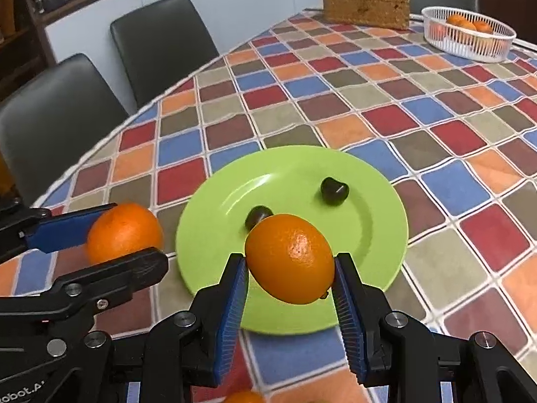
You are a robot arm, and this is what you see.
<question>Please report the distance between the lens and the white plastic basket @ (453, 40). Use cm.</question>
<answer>63.1 centimetres</answer>
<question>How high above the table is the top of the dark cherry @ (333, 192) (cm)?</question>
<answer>2.7 centimetres</answer>
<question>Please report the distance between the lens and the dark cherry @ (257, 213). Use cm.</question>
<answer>28.5 centimetres</answer>
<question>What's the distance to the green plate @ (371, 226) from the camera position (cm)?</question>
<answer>28.1 centimetres</answer>
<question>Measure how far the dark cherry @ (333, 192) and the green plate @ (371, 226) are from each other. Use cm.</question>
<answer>5.0 centimetres</answer>
